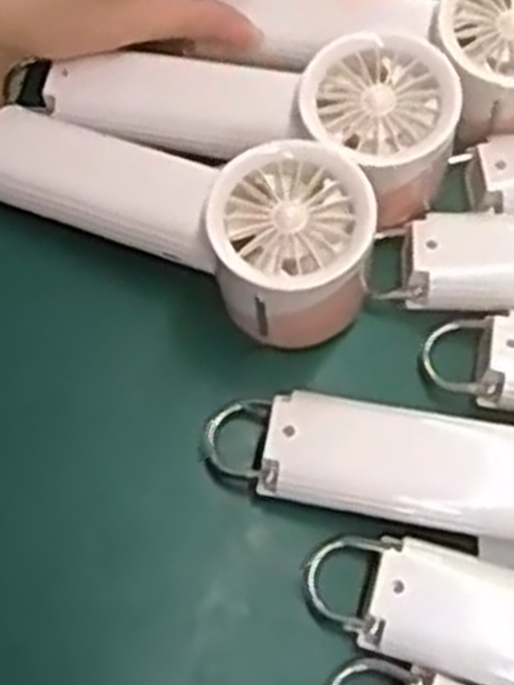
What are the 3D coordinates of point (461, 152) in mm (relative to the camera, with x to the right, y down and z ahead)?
(90, -84, 463)

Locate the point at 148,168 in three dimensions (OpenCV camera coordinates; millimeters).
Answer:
(-44, -71, 425)

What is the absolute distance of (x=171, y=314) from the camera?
44.8 centimetres

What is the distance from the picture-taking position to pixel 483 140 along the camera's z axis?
0.458 metres

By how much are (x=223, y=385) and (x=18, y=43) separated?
165 millimetres

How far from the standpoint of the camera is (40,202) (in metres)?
0.431

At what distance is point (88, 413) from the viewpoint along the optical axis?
18.03 inches

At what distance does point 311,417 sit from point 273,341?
4.3 centimetres

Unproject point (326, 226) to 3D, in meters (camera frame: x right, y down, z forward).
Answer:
(0.026, -0.044, 0.393)

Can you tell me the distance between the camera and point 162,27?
441 mm

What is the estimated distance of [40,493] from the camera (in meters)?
0.456

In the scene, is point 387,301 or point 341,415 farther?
point 387,301

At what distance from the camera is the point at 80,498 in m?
0.454

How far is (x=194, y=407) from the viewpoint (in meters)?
0.448

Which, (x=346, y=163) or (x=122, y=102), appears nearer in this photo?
(x=346, y=163)

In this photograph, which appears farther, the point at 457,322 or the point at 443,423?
the point at 457,322

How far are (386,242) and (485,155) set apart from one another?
56mm

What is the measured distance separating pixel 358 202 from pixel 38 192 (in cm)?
13.4

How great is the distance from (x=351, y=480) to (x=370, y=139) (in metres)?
0.133

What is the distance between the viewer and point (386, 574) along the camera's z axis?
0.380 meters

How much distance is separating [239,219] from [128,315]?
0.083m
